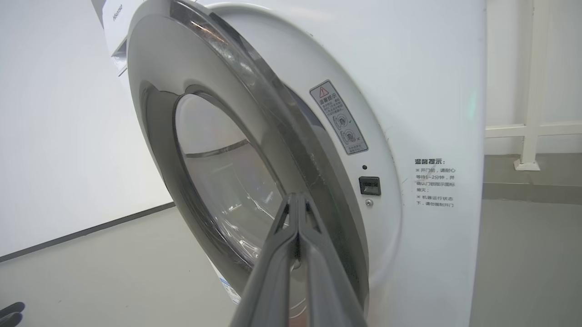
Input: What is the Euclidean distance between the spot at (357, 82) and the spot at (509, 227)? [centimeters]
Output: 86.6 cm
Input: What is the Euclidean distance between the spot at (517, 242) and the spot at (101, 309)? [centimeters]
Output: 139.5 cm
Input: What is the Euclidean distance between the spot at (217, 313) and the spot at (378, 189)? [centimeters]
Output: 72.9 cm
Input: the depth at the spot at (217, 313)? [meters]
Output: 0.703 m
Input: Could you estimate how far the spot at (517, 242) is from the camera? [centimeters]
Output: 64.0 cm
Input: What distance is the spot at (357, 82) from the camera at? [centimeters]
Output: 20.5 cm
